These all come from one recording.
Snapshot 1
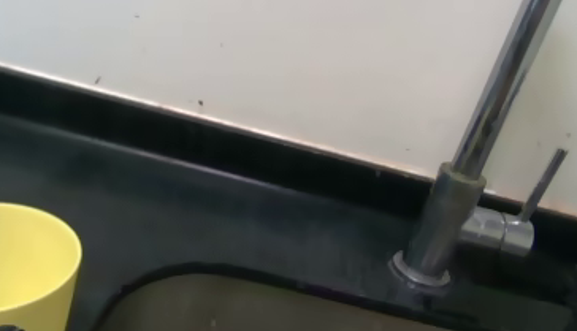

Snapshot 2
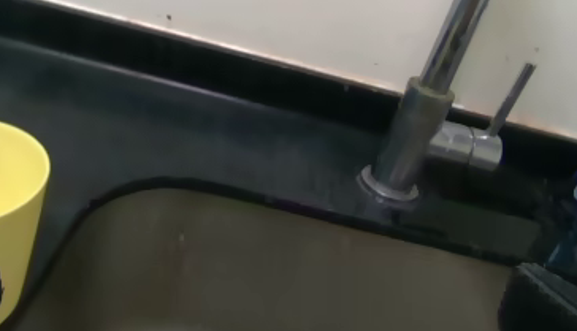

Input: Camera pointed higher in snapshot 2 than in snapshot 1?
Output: No.
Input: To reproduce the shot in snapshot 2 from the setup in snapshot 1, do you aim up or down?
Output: Down.
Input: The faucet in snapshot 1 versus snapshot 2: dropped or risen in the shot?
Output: Dropped.
